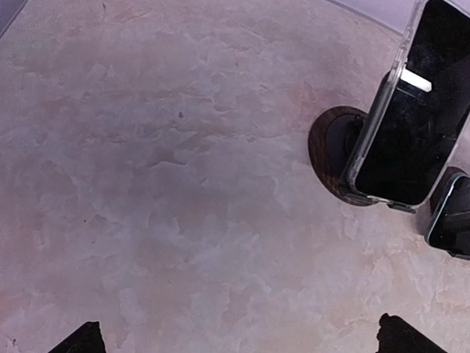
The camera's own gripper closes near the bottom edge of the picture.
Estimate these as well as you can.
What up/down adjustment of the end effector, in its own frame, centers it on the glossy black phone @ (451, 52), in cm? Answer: For the arm to point straight at the glossy black phone @ (451, 52), its up/down shift in gripper coordinates is 8.9 centimetres up.
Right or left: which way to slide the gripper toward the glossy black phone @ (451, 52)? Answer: Measured against the claw, the glossy black phone @ (451, 52) lies right.
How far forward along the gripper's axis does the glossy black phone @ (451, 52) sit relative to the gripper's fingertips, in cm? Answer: The axial distance from the jaws to the glossy black phone @ (451, 52) is 12.5 centimetres.
